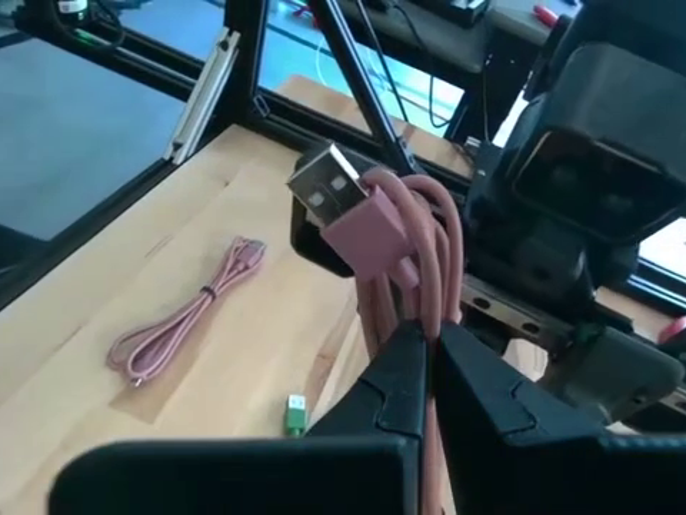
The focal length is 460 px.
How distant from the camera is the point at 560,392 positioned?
0.459ft

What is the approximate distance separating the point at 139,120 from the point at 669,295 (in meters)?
1.93

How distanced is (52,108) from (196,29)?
3.278ft

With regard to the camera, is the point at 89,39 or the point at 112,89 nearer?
the point at 89,39

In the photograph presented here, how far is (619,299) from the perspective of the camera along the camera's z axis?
1.741ft

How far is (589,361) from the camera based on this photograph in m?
0.14

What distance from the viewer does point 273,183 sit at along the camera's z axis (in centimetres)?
51.7

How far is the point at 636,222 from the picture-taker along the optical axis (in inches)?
5.32

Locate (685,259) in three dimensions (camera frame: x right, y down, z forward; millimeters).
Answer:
(473, 3, 591)

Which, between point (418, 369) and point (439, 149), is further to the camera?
point (439, 149)

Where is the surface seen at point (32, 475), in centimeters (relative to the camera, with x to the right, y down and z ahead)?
(-17.7, 12.5, 28.3)

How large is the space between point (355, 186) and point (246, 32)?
466 millimetres

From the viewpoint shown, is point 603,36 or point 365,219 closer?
point 365,219

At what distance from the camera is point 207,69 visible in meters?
0.50

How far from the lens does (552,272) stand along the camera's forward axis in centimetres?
15.3

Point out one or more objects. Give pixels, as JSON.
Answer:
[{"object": "pink cable", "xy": [402, 265]}]

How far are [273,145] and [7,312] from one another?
320mm

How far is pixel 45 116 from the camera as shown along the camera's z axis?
1803 millimetres
